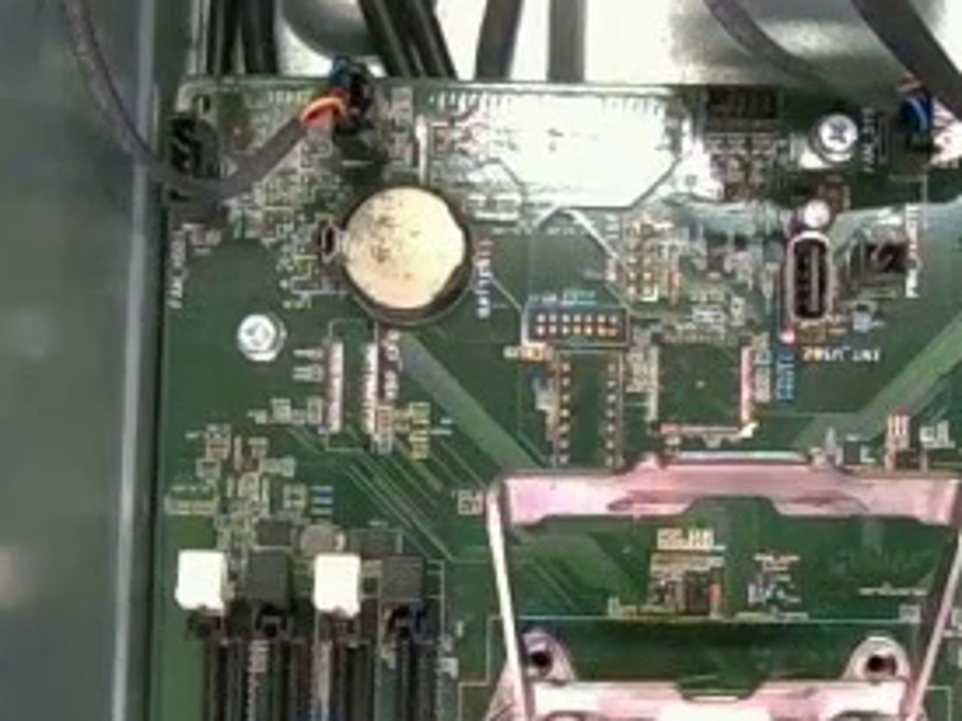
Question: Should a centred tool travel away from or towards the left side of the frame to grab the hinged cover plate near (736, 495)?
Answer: away from

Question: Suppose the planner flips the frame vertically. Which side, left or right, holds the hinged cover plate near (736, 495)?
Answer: right

